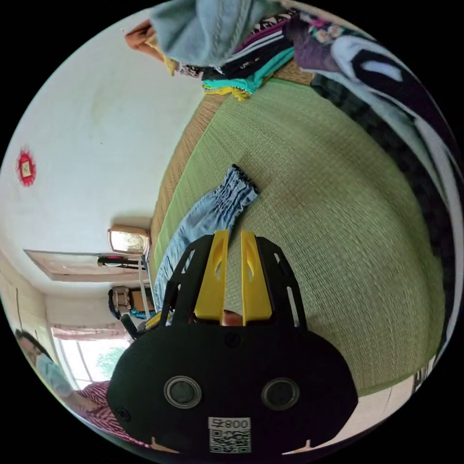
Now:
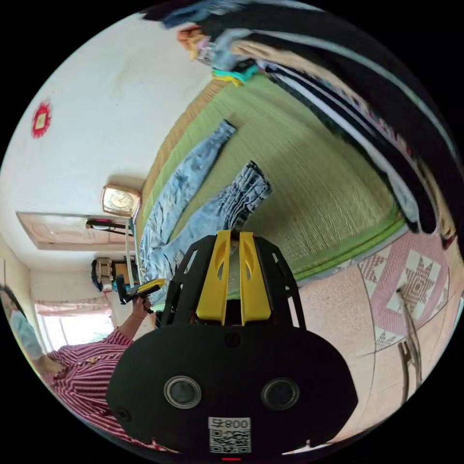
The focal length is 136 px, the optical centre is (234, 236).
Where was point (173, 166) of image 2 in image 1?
[175, 216]
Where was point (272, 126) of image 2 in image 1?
[324, 195]
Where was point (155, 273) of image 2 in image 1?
hidden
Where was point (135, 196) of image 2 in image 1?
[144, 235]
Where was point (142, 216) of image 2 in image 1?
[153, 259]
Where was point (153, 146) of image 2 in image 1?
[153, 184]
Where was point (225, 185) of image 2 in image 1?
hidden
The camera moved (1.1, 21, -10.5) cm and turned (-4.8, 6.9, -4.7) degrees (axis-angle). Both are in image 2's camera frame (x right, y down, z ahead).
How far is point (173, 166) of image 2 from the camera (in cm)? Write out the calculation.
In image 1: (175, 216)
Lens distortion: too large to triangulate
Estimated depth ~ 61.3 cm
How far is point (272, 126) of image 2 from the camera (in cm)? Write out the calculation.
In image 1: (324, 195)
Lens distortion: too large to triangulate
Estimated depth ~ 26.4 cm
